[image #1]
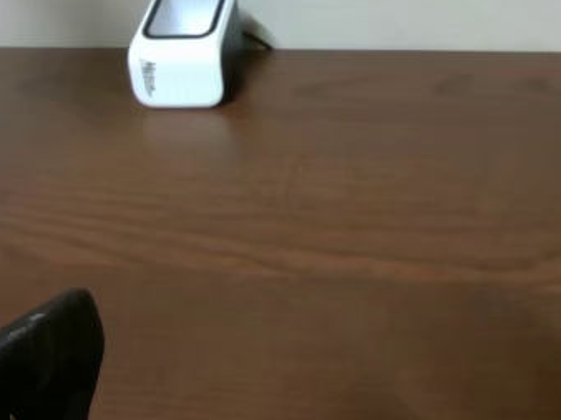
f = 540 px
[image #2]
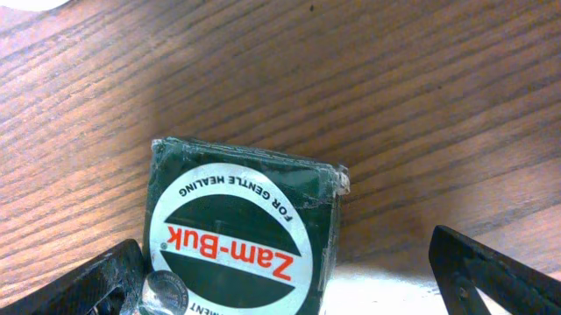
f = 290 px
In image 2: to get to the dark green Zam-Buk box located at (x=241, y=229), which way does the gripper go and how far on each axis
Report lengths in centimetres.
Left 1.1 centimeters, up 1.5 centimeters and back 0.3 centimeters.
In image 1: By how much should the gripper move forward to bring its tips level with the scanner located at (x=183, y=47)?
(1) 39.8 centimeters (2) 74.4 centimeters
(1) 39.8 centimeters
